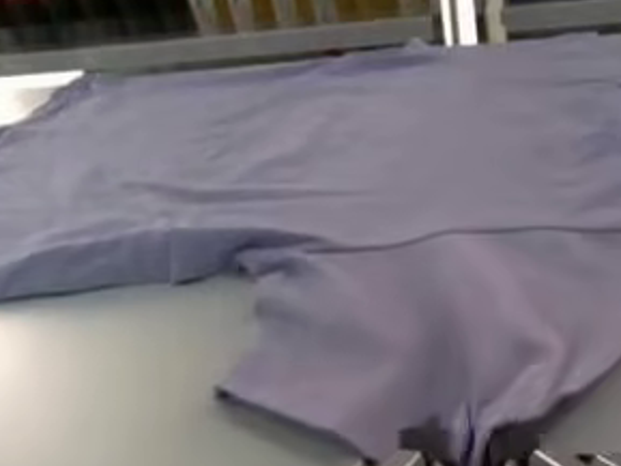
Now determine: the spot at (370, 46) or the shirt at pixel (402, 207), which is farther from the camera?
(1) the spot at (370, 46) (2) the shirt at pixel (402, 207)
1
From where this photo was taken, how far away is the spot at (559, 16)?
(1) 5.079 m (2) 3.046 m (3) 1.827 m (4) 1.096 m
4
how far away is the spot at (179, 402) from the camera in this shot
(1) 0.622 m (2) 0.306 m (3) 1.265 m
2
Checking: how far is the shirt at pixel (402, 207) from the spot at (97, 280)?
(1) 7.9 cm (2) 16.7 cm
2
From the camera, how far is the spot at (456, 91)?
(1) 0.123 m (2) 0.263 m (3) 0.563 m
3
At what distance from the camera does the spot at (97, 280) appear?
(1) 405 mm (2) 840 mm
1
